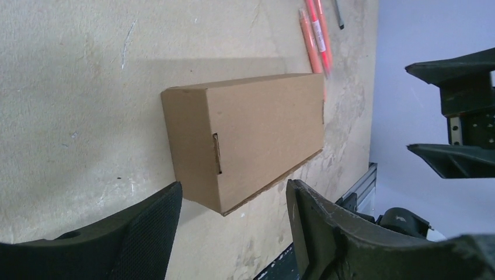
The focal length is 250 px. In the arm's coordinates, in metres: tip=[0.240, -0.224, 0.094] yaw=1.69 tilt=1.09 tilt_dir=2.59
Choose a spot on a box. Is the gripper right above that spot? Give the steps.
Box: at (244, 122)
Going straight down, the gripper lands at: (162, 167)
Offset right in the image ≈ 0.038 m
Offset up in the image ≈ 0.036 m
Image right, in the arm's axes = (cos(yaw), sin(yaw)) = (cos(1.69), sin(1.69)) = (-0.119, 0.993)
Image up, in the arm's axes = (-sin(yaw), cos(yaw)) = (-0.993, -0.119)
Move = offset right × image right + offset up × image up = 0.038 × (-0.119, 0.993) + 0.036 × (-0.993, -0.119) = (-0.040, 0.033) m
Goal = tip + move = (0.240, -0.224) + (-0.040, 0.033) = (0.200, -0.191) m
Length of the move = √((-0.040)² + 0.033²) = 0.052 m
Lined up (within 0.02 m)? 0.052 ≥ 0.02, so no
